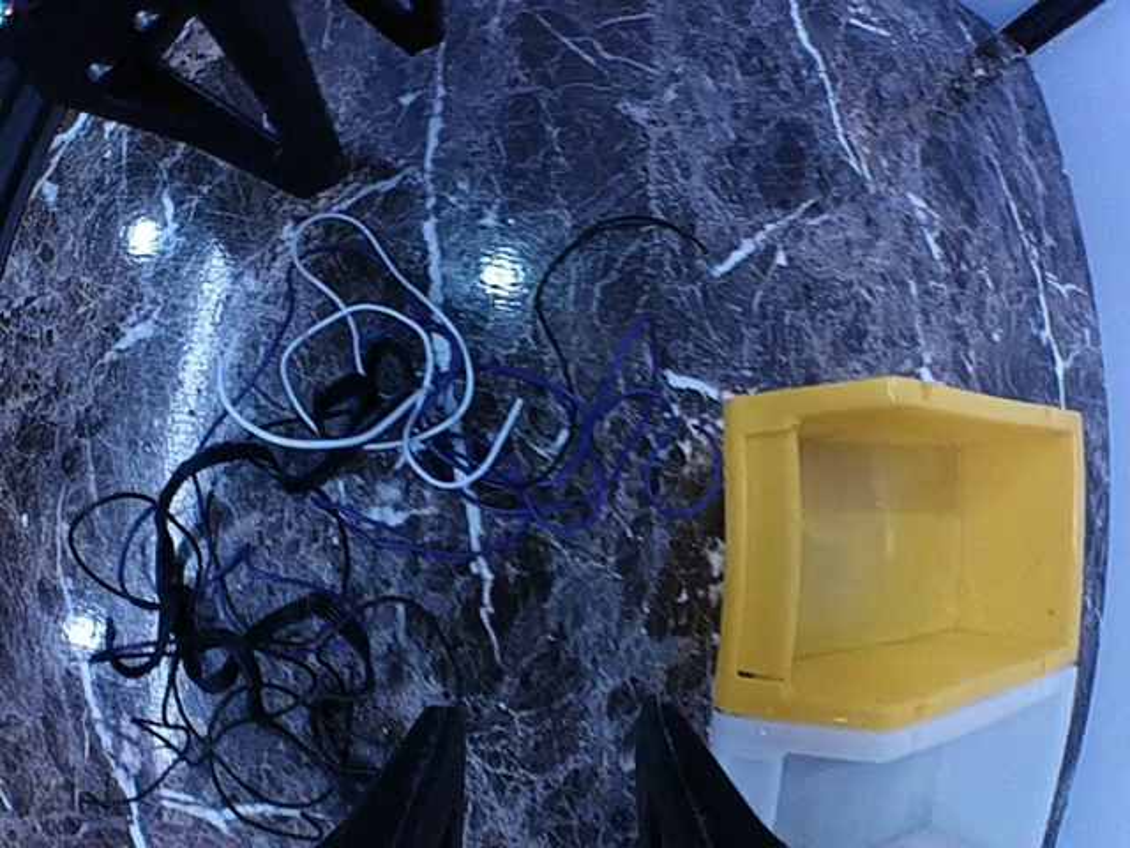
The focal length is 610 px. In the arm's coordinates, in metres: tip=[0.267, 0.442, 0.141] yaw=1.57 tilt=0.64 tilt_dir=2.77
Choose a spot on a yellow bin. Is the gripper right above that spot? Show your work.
Yellow bin: at (904, 513)
Going straight down, the gripper lands at: (464, 614)
Offset right in the image ≈ 0.214 m
Offset up in the image ≈ 0.031 m
Image right, in the arm's axes = (cos(yaw), sin(yaw)) = (cos(1.57), sin(1.57)) = (0.001, 1.000)
Image up, in the arm's axes = (-sin(yaw), cos(yaw)) = (-1.000, 0.001)
Move = offset right × image right + offset up × image up = 0.214 × (0.001, 1.000) + 0.031 × (-1.000, 0.001) = (-0.031, 0.214) m
Goal = tip + move = (0.267, 0.442) + (-0.031, 0.214) = (0.236, 0.656) m
Distance to move = √((-0.031)² + 0.214²) = 0.216 m
Lined up (within 0.02 m)? 0.216 ≥ 0.02, so no
